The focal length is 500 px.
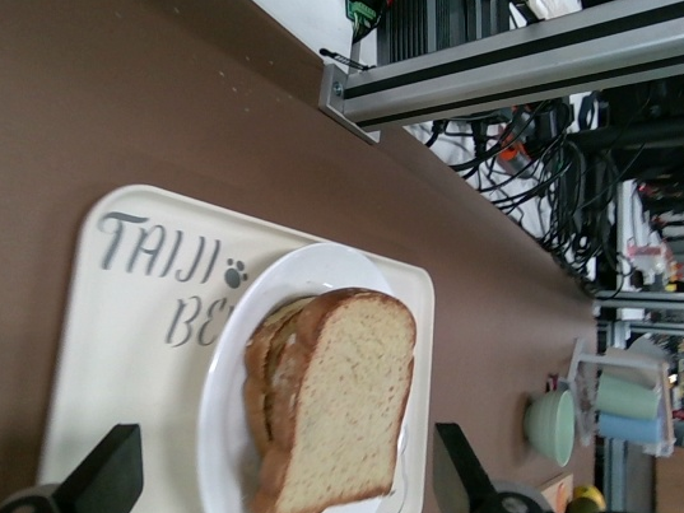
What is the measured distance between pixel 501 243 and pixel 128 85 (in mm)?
607

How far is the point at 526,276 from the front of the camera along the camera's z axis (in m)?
0.85

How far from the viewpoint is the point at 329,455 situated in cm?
30.4

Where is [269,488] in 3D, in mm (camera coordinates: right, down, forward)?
(-42, 133, 282)

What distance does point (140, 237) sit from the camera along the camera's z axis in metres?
0.27

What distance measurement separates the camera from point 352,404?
313 millimetres

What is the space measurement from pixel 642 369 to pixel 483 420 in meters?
0.57

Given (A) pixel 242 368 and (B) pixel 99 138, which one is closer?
(B) pixel 99 138

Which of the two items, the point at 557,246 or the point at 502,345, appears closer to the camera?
the point at 502,345

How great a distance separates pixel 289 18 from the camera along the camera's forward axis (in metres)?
0.37

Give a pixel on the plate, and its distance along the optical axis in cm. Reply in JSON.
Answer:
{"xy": [226, 444], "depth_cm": 31.3}

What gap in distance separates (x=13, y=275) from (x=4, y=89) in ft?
0.28

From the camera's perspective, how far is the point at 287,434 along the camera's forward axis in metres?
0.28

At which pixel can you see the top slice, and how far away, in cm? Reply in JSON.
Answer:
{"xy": [348, 413], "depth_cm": 31.2}

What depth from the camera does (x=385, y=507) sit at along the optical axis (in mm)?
463

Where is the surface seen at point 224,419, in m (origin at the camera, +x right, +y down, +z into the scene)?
(-0.074, 0.103, 0.310)

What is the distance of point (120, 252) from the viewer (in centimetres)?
25.9

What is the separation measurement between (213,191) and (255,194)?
0.123 feet
